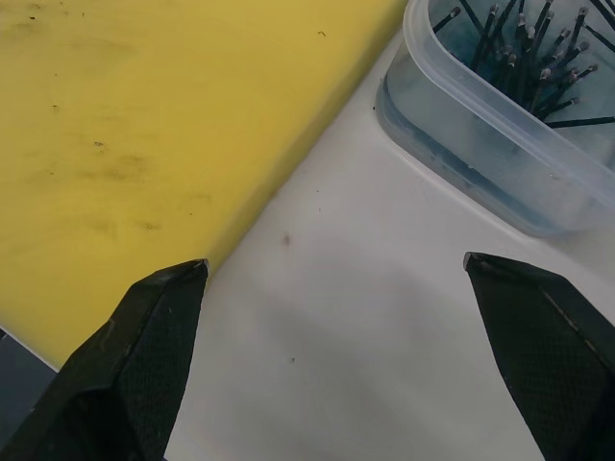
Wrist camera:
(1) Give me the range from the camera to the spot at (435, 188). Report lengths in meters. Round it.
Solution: 0.18 m
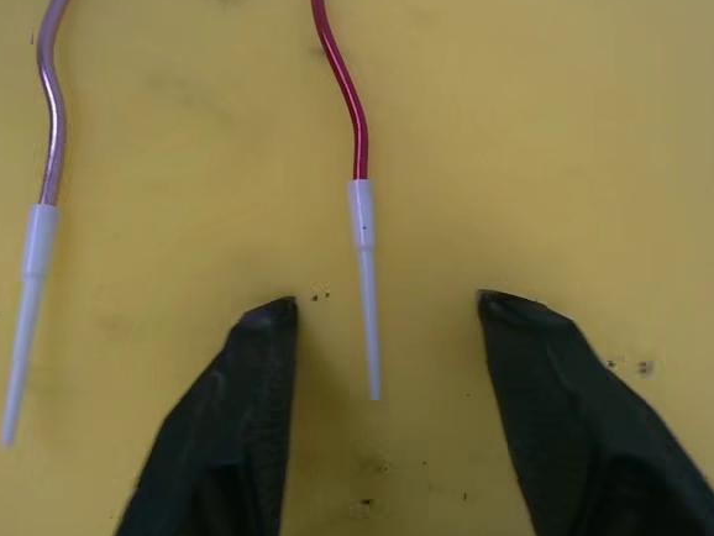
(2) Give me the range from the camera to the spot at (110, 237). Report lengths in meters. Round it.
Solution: 0.10 m
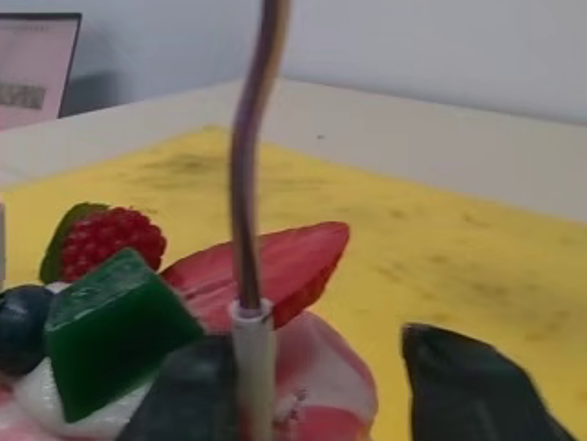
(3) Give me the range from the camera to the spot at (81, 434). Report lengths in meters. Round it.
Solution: 0.10 m
